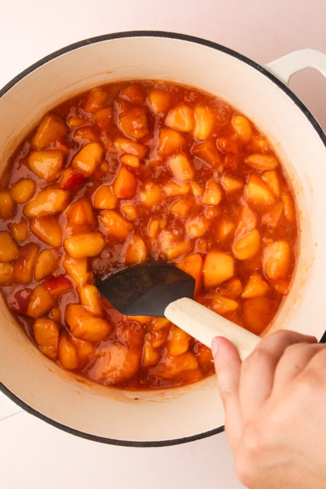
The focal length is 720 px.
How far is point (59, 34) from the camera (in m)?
0.62
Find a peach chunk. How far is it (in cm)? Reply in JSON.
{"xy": [115, 364], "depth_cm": 60.8}
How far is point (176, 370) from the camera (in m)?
0.61
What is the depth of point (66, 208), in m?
0.60
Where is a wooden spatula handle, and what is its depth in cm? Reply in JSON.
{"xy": [209, 325], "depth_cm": 49.3}
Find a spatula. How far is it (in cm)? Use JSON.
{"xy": [170, 303], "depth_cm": 54.3}
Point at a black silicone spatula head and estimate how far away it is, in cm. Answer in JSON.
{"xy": [146, 288], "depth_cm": 56.0}
